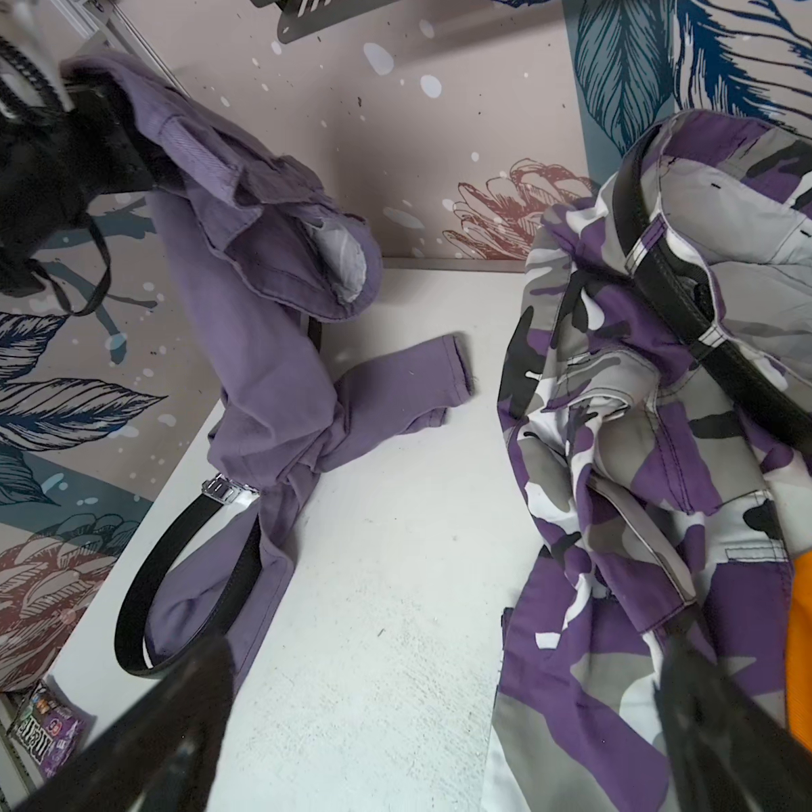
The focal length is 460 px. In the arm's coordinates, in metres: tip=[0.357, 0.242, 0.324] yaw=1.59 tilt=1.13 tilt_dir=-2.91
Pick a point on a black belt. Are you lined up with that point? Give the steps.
Black belt: at (657, 268)
Where the gripper would land, going straight down: (611, 724)
Error right in the picture ≈ 0.094 m
Error up in the picture ≈ 0.250 m
Picture right, in the arm's axes = (cos(yaw), sin(yaw)) = (cos(1.59), sin(1.59)) = (-0.019, 1.000)
Picture up, in the arm's axes = (-sin(yaw), cos(yaw)) = (-1.000, -0.019)
Move = error right × picture right + error up × picture up = 0.094 × (-0.019, 1.000) + 0.250 × (-1.000, -0.019) = (-0.252, 0.089) m
New position = tip + move = (0.357, 0.242) + (-0.252, 0.089) = (0.105, 0.331) m
Distance to move = √((-0.252)² + 0.089²) = 0.267 m
Lined up (within 0.02 m)? 0.267 ≥ 0.02, so no
